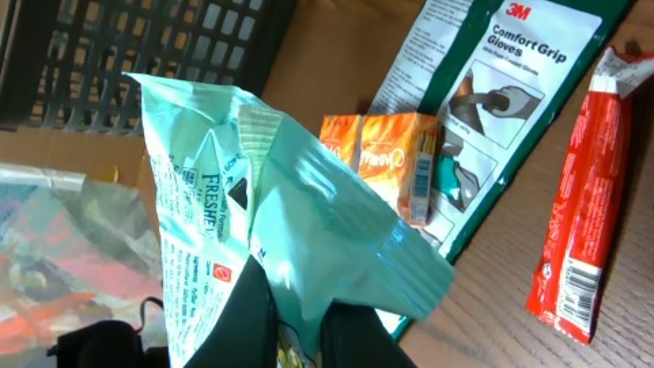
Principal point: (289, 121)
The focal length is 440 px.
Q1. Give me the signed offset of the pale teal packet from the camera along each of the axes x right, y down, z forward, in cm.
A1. (-0.6, 1.5, 8.8)

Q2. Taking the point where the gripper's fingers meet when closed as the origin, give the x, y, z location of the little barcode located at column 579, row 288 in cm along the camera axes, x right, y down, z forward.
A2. (14.3, 4.7, 12.0)

